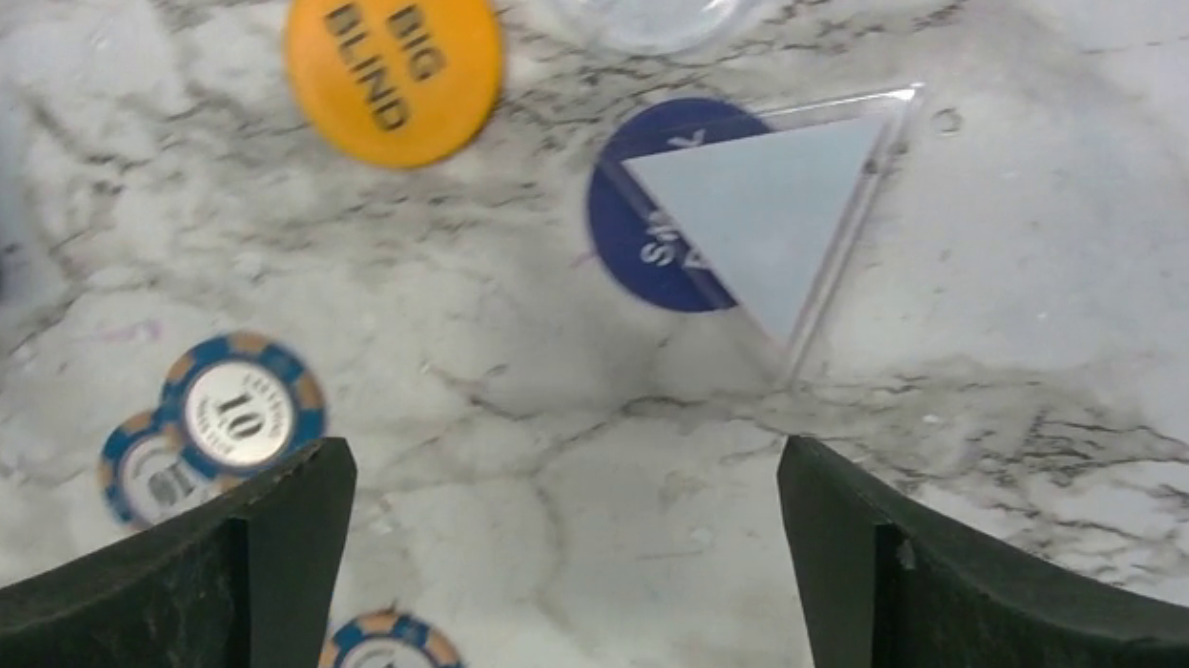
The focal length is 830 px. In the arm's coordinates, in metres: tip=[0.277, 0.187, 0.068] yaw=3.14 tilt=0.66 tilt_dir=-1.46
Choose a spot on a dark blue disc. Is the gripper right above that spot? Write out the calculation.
Dark blue disc: pixel (642, 247)
Where the gripper would land: (597, 382)
Offset right in the picture ≈ 0.011 m
Offset up in the picture ≈ 0.033 m
Picture right, in the arm's axes = (cos(yaw), sin(yaw)) = (cos(3.14), sin(3.14)) = (-1.000, 0.002)
Picture up, in the arm's axes = (-sin(yaw), cos(yaw)) = (-0.002, -1.000)
Move = offset right × picture right + offset up × picture up = 0.011 × (-1.000, 0.002) + 0.033 × (-0.002, -1.000) = (-0.011, -0.033) m
New position = tip + move = (0.277, 0.187) + (-0.011, -0.033) = (0.266, 0.154) m
Length of the move = √((-0.011)² + (-0.033)²) = 0.035 m
Lined up (within 0.02 m)? 0.035 ≥ 0.02, so no
